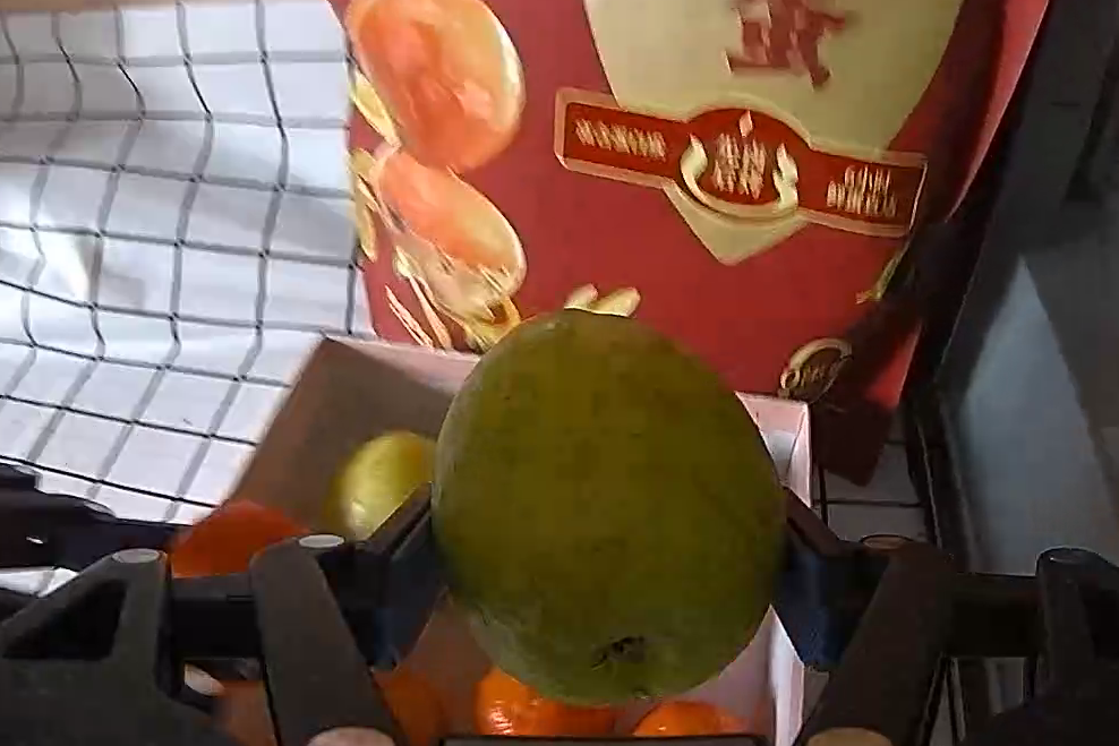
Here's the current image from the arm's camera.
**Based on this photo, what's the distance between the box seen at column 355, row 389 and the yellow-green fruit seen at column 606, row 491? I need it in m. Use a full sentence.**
The Euclidean distance from the box seen at column 355, row 389 to the yellow-green fruit seen at column 606, row 491 measures 0.250 metres.

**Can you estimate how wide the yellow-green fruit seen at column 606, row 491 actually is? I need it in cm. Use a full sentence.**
The breadth of the yellow-green fruit seen at column 606, row 491 is about 4.6 centimetres.

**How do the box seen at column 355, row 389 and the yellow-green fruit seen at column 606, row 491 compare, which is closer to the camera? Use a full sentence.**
Between the box seen at column 355, row 389 and the yellow-green fruit seen at column 606, row 491, the one closer to the camera is the yellow-green fruit.

